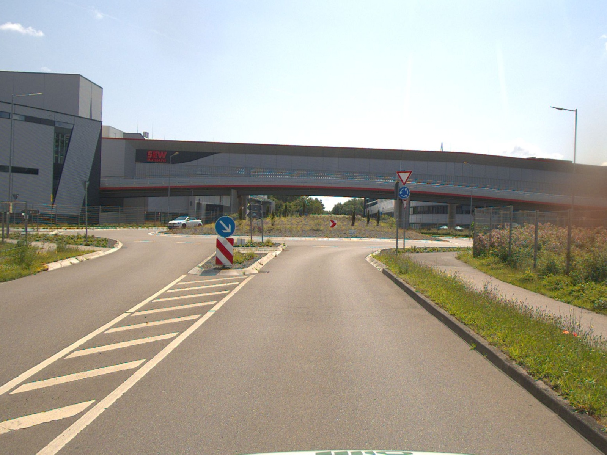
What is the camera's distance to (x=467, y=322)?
8.61 metres

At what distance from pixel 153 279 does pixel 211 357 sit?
9336 mm

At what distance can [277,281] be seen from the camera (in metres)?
15.3

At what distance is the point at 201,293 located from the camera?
12723 millimetres

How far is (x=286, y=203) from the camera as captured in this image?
203 feet

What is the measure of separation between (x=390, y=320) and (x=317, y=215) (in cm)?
4850

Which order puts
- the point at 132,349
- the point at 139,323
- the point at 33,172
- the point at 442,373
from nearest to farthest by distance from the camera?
the point at 442,373, the point at 132,349, the point at 139,323, the point at 33,172

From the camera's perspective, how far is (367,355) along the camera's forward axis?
275 inches

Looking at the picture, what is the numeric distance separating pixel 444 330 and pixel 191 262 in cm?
1445

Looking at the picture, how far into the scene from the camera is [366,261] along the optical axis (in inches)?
910

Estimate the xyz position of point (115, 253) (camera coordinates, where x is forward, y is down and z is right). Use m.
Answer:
(26.19, 1.06, -7.90)

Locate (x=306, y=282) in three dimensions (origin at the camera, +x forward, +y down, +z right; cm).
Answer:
(1528, 130, 9)

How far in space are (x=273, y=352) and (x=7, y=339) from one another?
11.5 ft

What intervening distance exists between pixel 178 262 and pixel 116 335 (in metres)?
13.7

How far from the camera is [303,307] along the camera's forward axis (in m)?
11.0

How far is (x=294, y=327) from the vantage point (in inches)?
345

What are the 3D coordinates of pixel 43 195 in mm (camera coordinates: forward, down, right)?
(78905, -3916, -32810)

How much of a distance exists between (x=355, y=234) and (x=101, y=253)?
23237 mm

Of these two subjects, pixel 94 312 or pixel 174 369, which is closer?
pixel 174 369

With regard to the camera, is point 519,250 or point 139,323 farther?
point 519,250

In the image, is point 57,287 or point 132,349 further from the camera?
point 57,287

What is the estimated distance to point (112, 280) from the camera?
1541 cm

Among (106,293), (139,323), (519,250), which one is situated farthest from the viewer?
(519,250)
